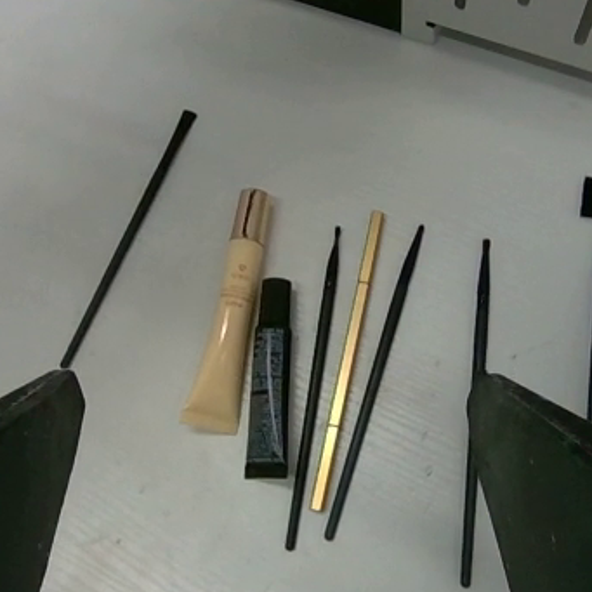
axial distance tip to the thin black pencil at (x=190, y=115): 255 mm.
the beige tube at (x=212, y=410) sideways distance from gripper: 28 mm to the left.
lateral gap to the long black pencil at (x=332, y=266): 31 mm to the right.
the thin black pencil at (x=190, y=115) offset left or right: 48 mm to the left.
jaw tip to the small black tube at (x=269, y=381) distance: 176 mm.
